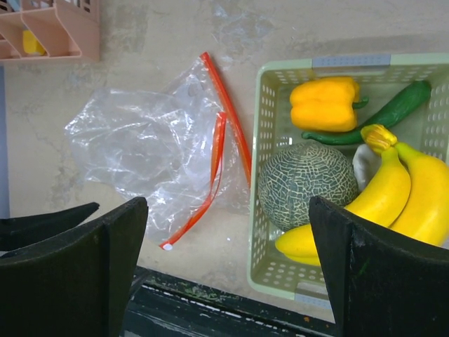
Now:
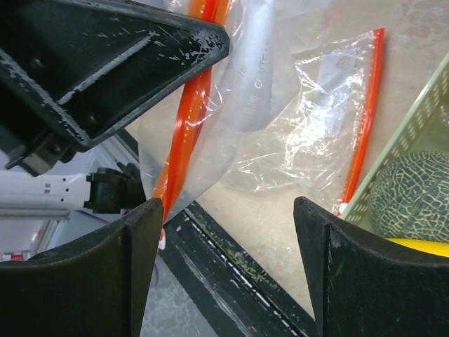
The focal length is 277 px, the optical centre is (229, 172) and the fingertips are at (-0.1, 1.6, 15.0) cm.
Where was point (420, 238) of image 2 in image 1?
[303, 223]
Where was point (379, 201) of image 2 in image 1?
[267, 207]
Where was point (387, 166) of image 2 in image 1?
[260, 176]
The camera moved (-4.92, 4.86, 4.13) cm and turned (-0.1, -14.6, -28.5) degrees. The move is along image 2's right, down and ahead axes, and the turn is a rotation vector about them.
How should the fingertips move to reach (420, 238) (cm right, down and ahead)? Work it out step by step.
Same point in image 1: (303, 223)
Lens distortion: small
Without the rotation = (303, 223) rotated by (0.1, 14.6, 28.5) degrees = (345, 277)
Disparity in x = 345 − 420 = -75 px
Pixels from centre = 345 − 229 = 116 px
Depth = (focal length × move right − pixels from centre × move ahead) / disparity = (277 × (-4.92) − 116 × 4.13) / (-75) = (-1362.84 − 479.08) / (-75) = -1841.92 / (-75) = 24.6 cm
Right of the camera ≈ 17.3 cm
Down from the camera ≈ 5.9 cm
Offset = (right, down, depth) − fingertips = (17.3, 5.9, 24.6) − (-0.1, 1.6, 15.0) = (17.4, 4.3, 9.6) cm
Between the fingers? no
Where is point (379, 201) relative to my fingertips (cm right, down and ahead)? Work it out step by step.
Same point in image 1: (267, 207)
Lens distortion: small
Without the rotation = (267, 207) rotated by (0.1, 14.6, 28.5) degrees = (317, 241)
Disparity in x = 317 − 379 = -62 px
Pixels from centre = 317 − 229 = 88 px
Depth = (focal length × move right − pixels from centre × move ahead) / disparity = (277 × (-4.92) − 88 × 4.13) / (-62) = (-1362.84 − 363.44) / (-62) = -1726.28 / (-62) = 27.8 cm
Right of the camera ≈ 15.3 cm
Down from the camera ≈ 3.0 cm
Offset = (right, down, depth) − fingertips = (15.3, 3.0, 27.8) − (-0.1, 1.6, 15.0) = (15.4, 1.4, 12.8) cm
Between the fingers? no
